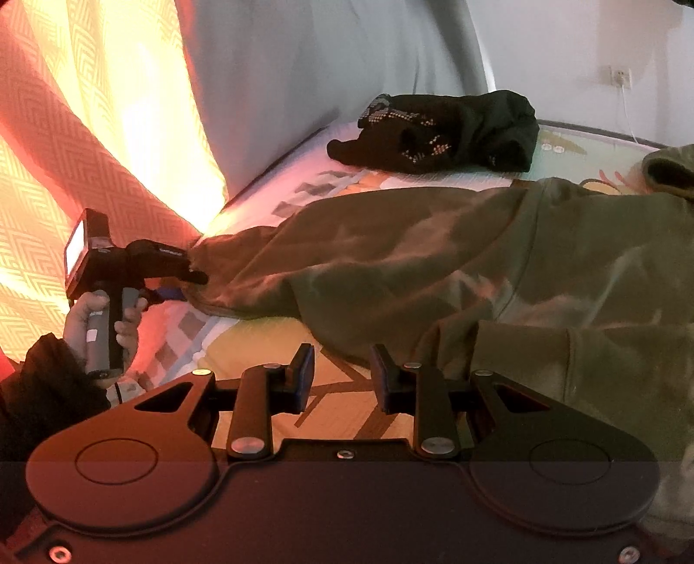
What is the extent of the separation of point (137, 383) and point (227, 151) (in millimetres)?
392

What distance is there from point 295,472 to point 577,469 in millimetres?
51

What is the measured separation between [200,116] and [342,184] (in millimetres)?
279

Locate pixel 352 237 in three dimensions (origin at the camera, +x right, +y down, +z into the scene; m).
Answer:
(0.002, -0.047, 0.321)

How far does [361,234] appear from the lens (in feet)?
1.050

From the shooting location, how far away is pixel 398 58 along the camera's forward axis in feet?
2.632

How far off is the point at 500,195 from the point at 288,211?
10.74 inches

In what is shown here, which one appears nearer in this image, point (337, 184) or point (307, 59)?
point (337, 184)

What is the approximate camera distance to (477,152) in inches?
13.08

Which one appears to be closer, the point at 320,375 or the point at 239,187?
the point at 320,375

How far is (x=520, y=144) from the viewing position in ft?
0.989

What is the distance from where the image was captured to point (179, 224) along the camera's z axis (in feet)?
1.551

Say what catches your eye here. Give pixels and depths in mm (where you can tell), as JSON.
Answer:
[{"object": "patterned bed sheet", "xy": [260, 347], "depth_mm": 281}, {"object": "glowing orange patterned curtain", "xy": [65, 152]}, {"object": "olive-green sweatshirt", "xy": [412, 260], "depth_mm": 262}, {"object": "socket", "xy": [620, 78]}, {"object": "crumpled black garment", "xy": [451, 130], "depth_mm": 354}]

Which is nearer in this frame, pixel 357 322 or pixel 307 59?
pixel 357 322

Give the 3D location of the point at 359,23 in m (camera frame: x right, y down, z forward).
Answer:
(0.025, -0.662, 0.623)

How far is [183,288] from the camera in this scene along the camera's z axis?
38.1 centimetres

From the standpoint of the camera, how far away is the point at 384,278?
262 mm

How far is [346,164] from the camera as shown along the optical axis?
18.10 inches
